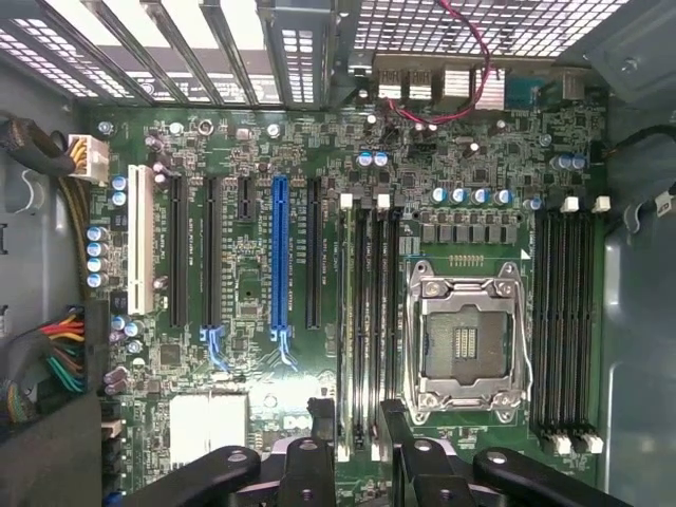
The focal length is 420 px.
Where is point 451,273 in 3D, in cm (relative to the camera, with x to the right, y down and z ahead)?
(7.2, 0.9, 26.0)

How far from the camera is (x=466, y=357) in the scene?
0.260 metres

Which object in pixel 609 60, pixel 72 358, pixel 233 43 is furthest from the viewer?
pixel 72 358

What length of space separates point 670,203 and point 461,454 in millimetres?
189

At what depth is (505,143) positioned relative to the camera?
0.261 meters

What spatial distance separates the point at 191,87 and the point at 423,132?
13.5 cm

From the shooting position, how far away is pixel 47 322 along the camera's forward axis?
0.693ft

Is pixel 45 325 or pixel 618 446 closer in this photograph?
pixel 45 325

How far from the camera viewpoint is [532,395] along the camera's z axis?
0.262m

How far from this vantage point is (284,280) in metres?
0.252

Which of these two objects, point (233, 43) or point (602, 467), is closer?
point (233, 43)

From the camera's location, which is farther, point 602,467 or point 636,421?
point 602,467

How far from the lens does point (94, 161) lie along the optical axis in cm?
22.9

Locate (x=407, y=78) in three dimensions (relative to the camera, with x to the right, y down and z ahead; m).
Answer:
(0.041, -0.105, 0.242)

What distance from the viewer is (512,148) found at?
26.1 centimetres

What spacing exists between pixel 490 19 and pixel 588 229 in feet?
0.482

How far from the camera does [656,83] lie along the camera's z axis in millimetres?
195

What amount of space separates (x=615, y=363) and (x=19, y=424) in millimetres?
322

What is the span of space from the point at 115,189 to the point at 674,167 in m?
0.311

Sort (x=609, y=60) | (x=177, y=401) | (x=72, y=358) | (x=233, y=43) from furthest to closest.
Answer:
(x=177, y=401), (x=72, y=358), (x=609, y=60), (x=233, y=43)

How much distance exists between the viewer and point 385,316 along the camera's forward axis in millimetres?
258

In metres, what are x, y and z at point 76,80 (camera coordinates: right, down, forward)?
(-0.135, -0.092, 0.213)

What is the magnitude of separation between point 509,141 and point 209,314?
0.215 m
